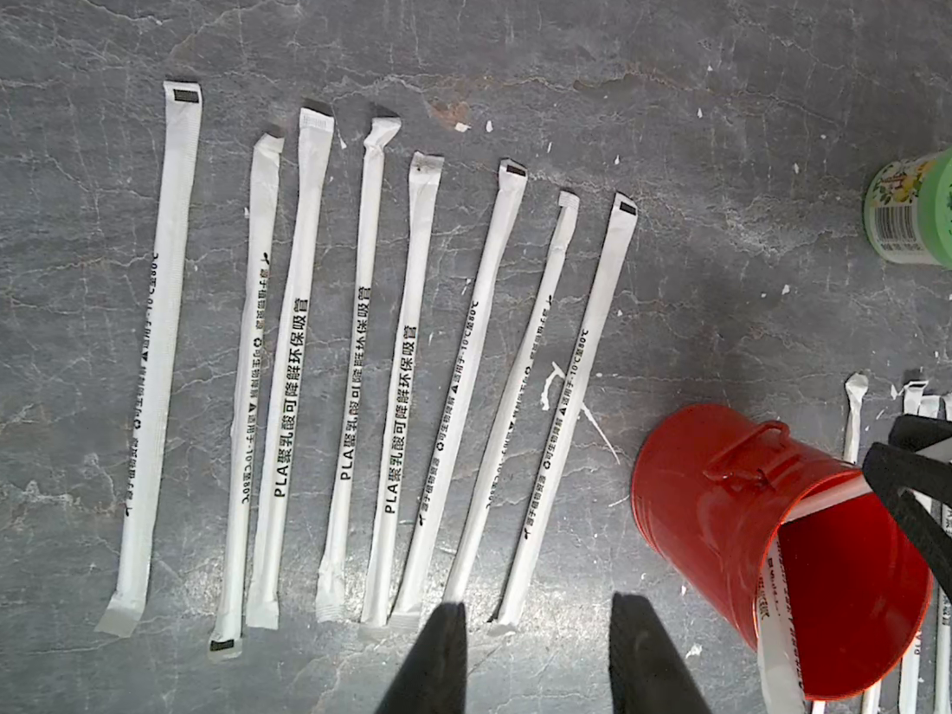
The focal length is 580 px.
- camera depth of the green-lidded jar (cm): 32.7
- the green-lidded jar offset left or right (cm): 23.0 to the right
